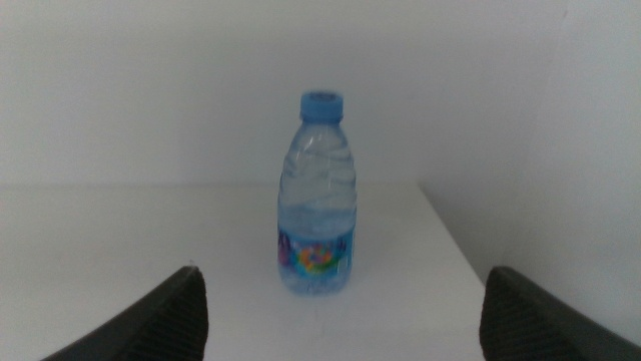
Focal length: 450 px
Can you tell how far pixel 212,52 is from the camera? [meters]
0.497 meters

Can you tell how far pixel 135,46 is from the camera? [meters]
0.486 meters

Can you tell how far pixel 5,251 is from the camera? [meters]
0.429 meters

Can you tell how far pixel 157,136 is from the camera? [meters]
0.534 meters

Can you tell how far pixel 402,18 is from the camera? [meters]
0.503 meters

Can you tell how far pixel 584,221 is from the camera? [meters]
0.491 meters

